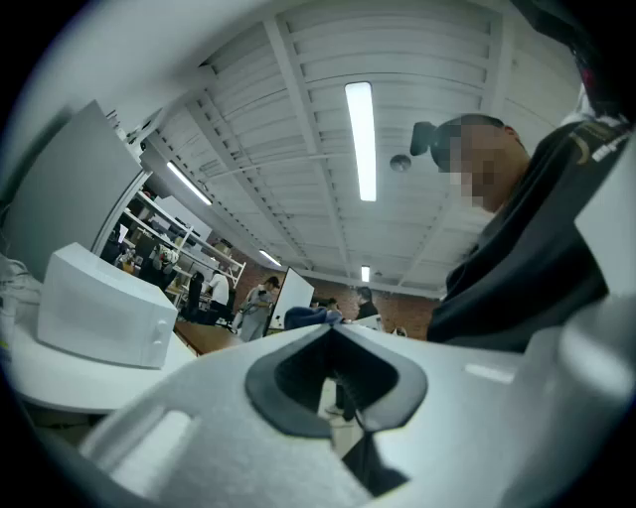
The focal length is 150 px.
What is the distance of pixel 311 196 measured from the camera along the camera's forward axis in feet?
7.487

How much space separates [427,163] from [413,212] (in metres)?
0.812

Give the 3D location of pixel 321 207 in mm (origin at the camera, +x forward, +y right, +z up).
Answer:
(2461, -24, 775)

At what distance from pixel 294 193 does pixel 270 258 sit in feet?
9.116

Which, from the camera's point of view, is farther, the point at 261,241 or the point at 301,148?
the point at 261,241

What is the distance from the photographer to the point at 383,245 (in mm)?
2924

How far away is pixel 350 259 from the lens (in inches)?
156.18

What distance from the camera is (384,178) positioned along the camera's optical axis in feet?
5.356

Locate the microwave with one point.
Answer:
[100,310]

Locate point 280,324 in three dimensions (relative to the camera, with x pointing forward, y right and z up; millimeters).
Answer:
(1737, -529, -898)

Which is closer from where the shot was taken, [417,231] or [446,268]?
[417,231]

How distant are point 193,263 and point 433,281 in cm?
719.2

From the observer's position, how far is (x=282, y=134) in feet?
4.631

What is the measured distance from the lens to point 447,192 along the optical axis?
146.5cm

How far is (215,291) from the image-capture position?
96.53 inches

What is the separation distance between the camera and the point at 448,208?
1512mm

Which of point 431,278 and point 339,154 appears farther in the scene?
point 431,278

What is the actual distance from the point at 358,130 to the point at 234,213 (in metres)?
3.559
